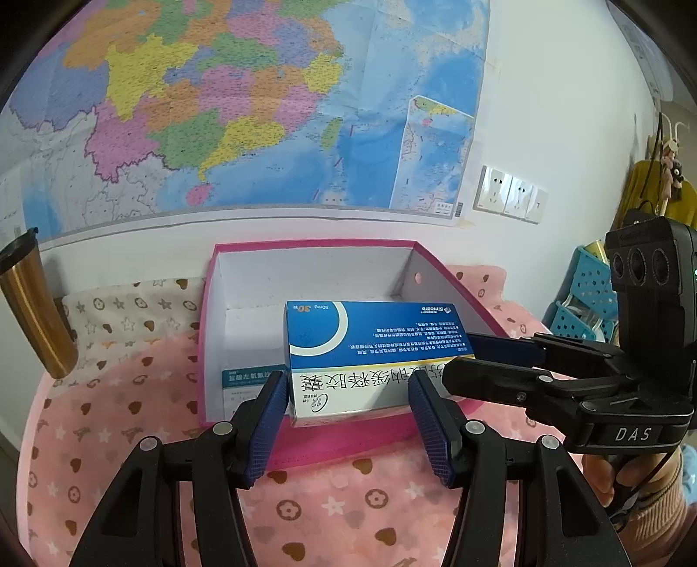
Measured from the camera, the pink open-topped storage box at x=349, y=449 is 21.8 cm away.
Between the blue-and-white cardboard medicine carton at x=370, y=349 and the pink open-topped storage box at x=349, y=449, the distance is 13.9 cm.
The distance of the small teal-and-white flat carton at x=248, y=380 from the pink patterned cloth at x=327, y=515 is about 15.7 cm.
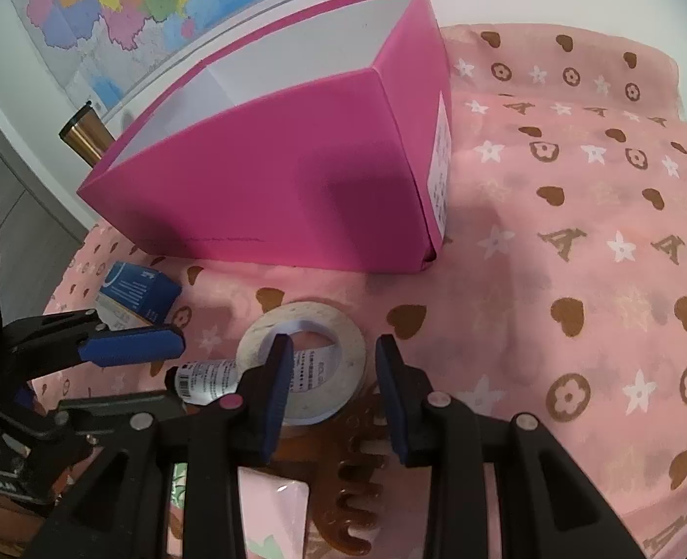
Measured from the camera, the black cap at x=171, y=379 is 14.4 cm away.
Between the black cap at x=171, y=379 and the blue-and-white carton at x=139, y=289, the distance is 9.3 cm.
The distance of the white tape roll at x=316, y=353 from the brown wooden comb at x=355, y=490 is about 6.6 cm.
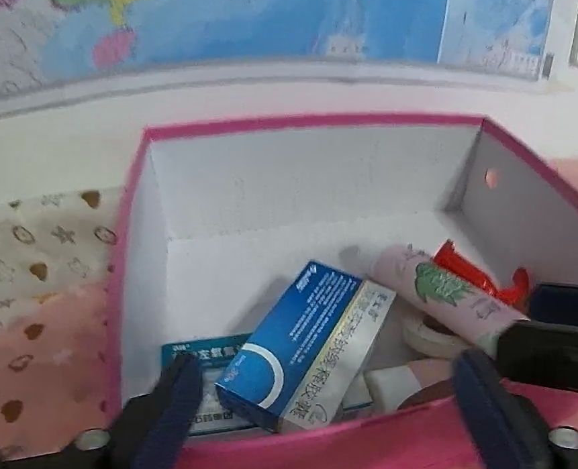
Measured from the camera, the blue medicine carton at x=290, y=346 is 21.4 cm away.
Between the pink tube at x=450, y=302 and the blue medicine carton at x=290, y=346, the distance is 10.3 cm.
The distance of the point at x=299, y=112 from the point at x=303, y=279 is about 16.1 cm.
